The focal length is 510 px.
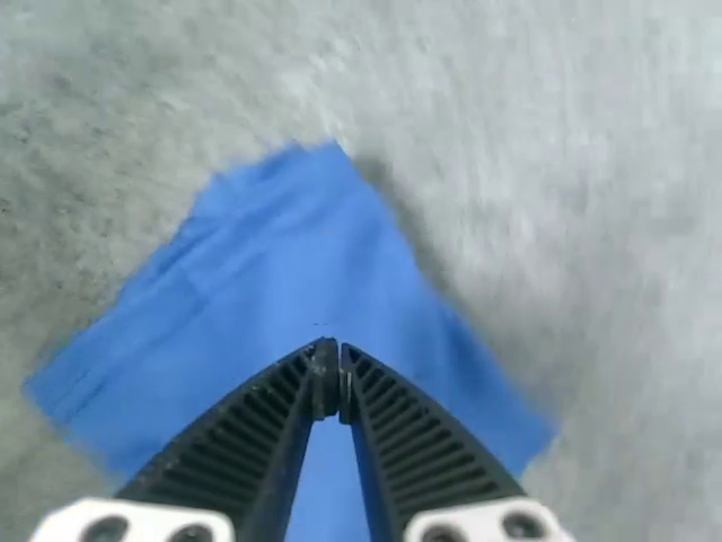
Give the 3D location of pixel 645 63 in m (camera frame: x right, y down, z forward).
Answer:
(0.122, -0.093, 0.227)

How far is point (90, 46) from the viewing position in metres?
0.201

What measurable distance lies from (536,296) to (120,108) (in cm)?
19.1

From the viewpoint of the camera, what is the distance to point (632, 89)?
22.7 cm

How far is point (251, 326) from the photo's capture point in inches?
8.28

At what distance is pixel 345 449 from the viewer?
0.722 feet

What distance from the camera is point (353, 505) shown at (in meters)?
0.222

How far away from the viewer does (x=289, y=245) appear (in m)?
0.211

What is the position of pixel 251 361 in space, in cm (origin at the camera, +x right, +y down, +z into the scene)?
(-5.0, 3.7, 21.1)

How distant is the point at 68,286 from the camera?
20.7cm

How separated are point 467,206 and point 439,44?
69 millimetres

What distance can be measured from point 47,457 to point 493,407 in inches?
7.47

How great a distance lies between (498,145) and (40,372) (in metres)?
0.209

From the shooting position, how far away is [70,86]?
0.202m

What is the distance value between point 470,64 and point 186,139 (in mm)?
123

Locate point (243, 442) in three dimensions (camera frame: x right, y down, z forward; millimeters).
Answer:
(-24, 31, 94)

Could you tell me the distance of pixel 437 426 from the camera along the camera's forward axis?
0.099 meters

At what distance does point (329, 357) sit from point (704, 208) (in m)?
0.203
